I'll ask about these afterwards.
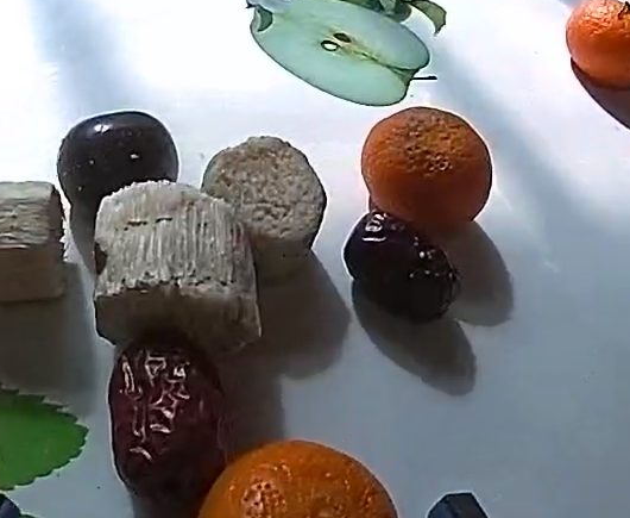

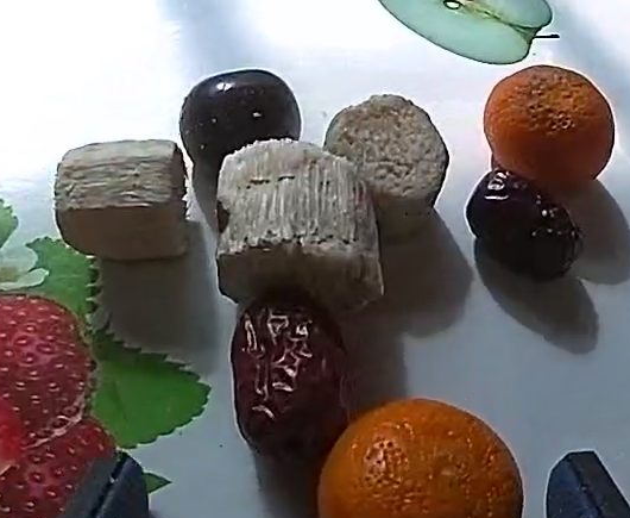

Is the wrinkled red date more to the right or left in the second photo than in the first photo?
right
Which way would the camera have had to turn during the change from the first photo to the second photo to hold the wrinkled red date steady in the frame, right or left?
right
